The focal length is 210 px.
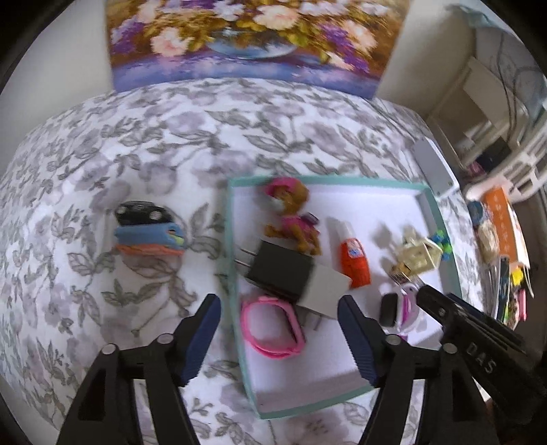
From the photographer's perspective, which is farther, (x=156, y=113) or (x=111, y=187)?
(x=156, y=113)

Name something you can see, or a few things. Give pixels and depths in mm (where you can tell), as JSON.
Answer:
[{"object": "white charger", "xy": [326, 291], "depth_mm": 181}, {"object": "pink watch", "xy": [271, 327], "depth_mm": 190}, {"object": "black charger", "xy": [280, 270], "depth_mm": 181}, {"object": "teal-rimmed white tray", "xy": [236, 274], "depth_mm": 194}, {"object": "orange bottle", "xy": [353, 263], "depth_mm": 204}, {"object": "flower painting", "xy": [252, 37]}]

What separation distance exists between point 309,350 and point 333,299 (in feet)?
0.19

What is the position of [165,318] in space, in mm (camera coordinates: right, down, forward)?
(-111, 77, 177)

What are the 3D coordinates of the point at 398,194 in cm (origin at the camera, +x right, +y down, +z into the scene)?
(18.0, -6.9, 27.0)

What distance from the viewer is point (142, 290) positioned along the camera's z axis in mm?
182

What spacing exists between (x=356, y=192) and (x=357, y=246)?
8.6cm

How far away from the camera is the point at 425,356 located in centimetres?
6.4

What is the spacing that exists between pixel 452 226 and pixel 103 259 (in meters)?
0.53

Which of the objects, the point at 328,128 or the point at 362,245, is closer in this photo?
the point at 362,245

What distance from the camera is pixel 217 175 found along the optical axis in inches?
9.33

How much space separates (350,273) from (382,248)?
0.228ft

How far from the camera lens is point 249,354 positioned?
17.8cm

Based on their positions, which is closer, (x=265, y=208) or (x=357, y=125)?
(x=265, y=208)

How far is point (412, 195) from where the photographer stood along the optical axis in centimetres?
27.8

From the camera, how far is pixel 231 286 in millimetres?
174

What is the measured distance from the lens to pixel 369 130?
1.016 feet

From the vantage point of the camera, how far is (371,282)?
22.0 centimetres
